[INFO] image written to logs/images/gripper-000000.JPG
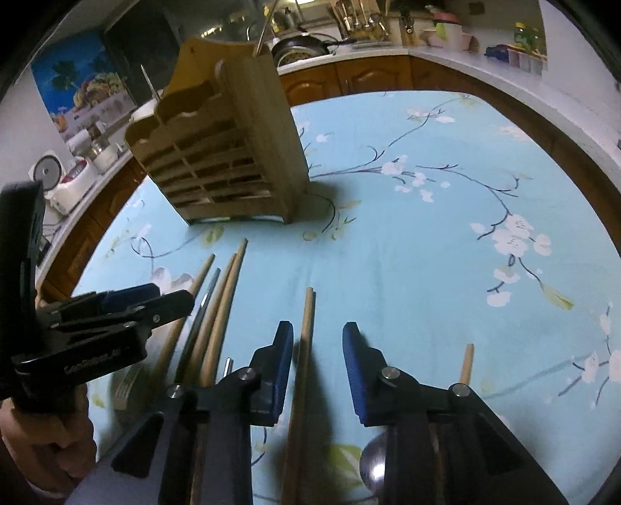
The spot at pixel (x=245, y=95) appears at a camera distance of 11.8 cm.
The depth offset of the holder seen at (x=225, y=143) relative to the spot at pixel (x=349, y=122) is -14.9 cm.
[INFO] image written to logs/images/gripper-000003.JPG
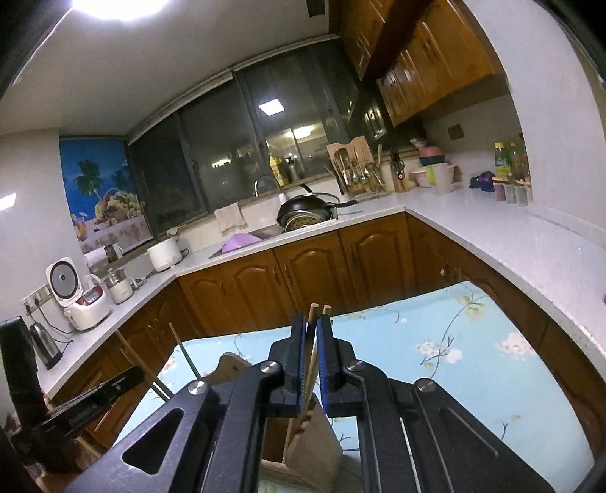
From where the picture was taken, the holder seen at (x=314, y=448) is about 14.9 cm away.
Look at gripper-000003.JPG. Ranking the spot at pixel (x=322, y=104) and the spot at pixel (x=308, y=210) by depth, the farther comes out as the spot at pixel (x=322, y=104).
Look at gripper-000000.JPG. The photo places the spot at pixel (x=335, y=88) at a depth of 90.4 cm.
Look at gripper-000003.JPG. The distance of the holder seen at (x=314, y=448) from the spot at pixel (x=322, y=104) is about 194.9 cm.
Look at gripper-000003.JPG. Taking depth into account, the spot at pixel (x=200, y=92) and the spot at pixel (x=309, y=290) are 190.1 cm apart.
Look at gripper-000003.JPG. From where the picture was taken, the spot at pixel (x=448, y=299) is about 40.9 cm away.
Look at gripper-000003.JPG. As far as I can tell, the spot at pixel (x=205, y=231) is 181.0 cm from the camera.
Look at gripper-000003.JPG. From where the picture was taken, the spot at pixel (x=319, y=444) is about 15.8 cm away.
